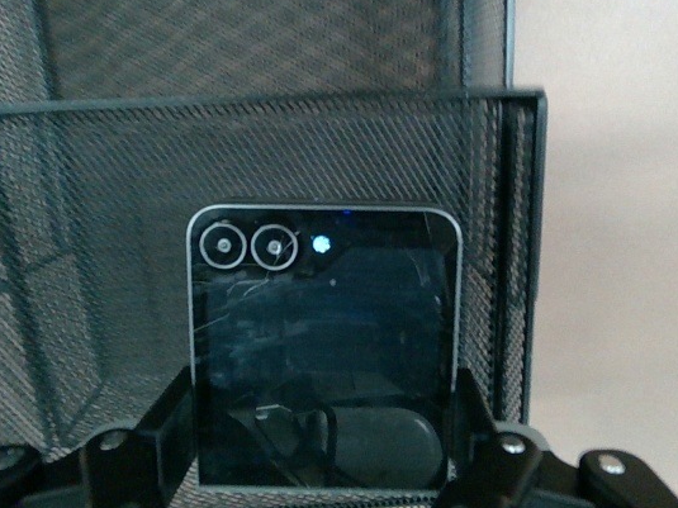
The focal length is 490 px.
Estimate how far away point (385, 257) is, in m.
0.129
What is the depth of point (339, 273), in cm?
12.9
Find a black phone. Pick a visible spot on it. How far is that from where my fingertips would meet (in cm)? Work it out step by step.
Where the fingertips would meet: pixel (330, 387), depth ≈ 16.4 cm
Black phone: pixel (325, 307), depth ≈ 13.0 cm
Forward = object depth - fingertip depth = 13.0 - 16.4 = -3.4 cm
Right of the fingertips ≈ 0.1 cm
Down from the fingertips ≈ -3.4 cm
Straight-line distance = sqrt(forward^2 + right^2 + down^2) = sqrt((-3.4)^2 + 0.1^2 + (-3.4)^2) = 4.8 cm
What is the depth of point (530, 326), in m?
0.189
